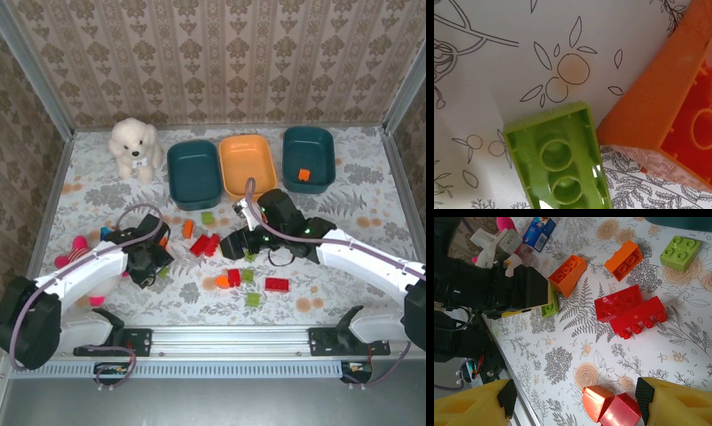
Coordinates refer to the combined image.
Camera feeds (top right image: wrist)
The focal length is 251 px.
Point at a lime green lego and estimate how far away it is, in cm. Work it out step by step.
Location: (563, 180)
Edges: (526, 194), (603, 169)
Apparent size = sqrt((603 - 526)**2 + (194 - 169)**2) = 81 px
Physical size ~ 3.2 cm
Distance from the camera = focal length * physical size / apparent size = 251 * 3.2 / 81 = 9.9 cm
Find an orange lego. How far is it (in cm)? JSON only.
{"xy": [693, 116], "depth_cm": 7.6}
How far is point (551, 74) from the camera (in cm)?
9.5
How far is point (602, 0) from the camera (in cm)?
8.8
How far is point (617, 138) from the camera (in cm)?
9.0
